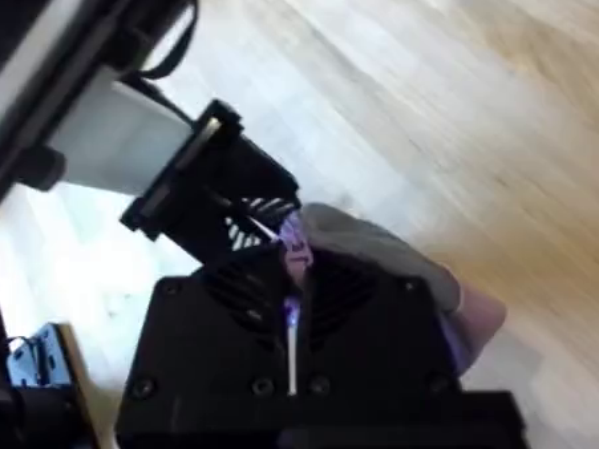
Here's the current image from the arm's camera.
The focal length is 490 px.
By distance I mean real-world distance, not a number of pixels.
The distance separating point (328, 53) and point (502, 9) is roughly 16.9 centimeters.
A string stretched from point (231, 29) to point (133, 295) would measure 33.3 centimeters.
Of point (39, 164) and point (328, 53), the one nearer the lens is point (39, 164).
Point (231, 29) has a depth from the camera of 58.3 centimeters.
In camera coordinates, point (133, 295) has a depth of 50.3 centimeters.
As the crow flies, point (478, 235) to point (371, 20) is 25.9 centimeters.
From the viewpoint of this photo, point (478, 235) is 39.1 centimeters away.
